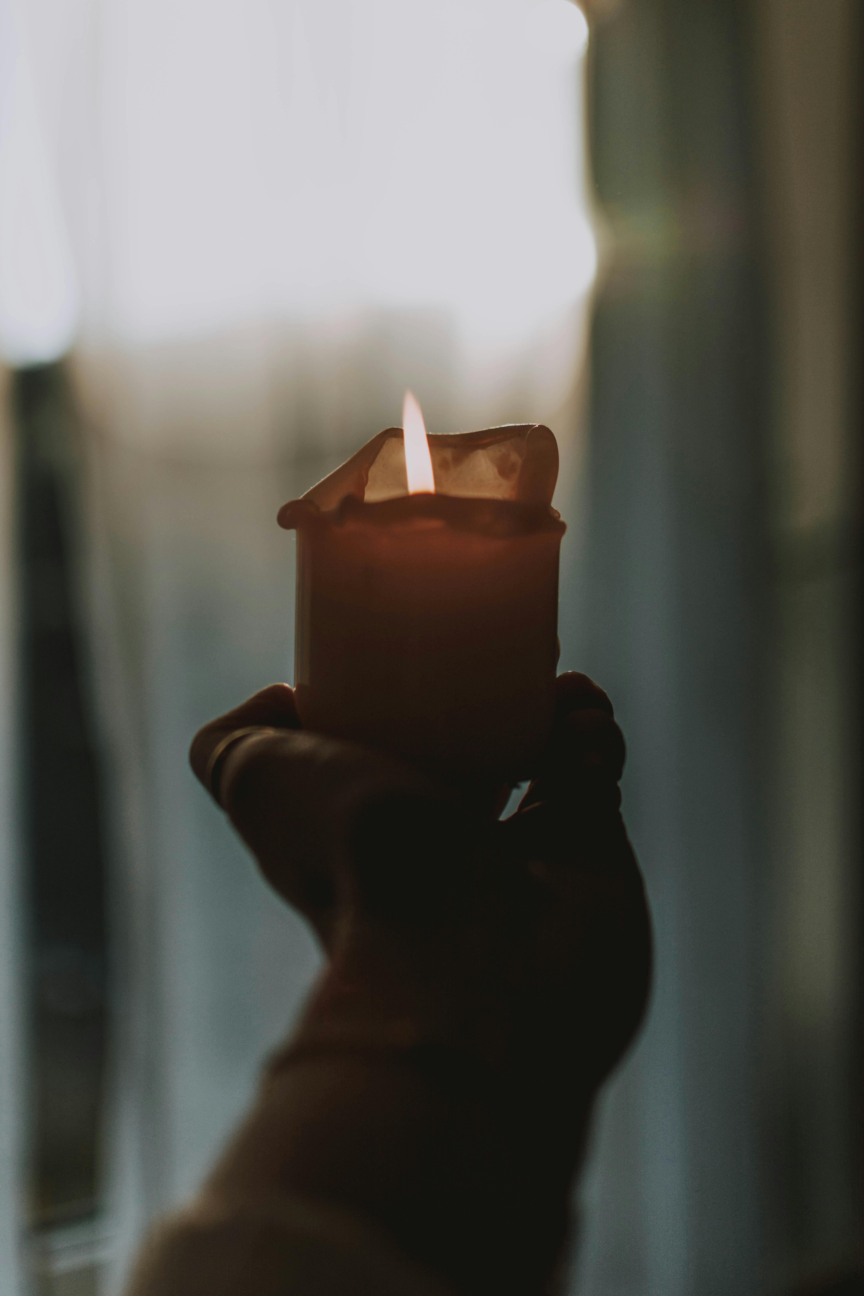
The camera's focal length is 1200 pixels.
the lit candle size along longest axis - 0.087 meters
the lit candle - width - 0.060 meters
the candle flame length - 0.025 meters
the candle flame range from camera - 0.293 meters
